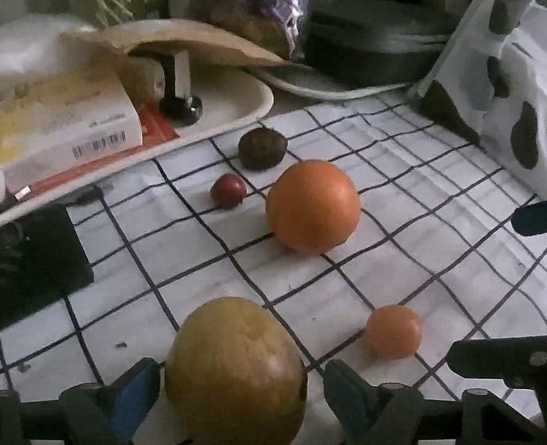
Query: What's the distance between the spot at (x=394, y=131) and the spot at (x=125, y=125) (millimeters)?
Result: about 226 mm
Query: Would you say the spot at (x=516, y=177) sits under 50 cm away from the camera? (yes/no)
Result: yes
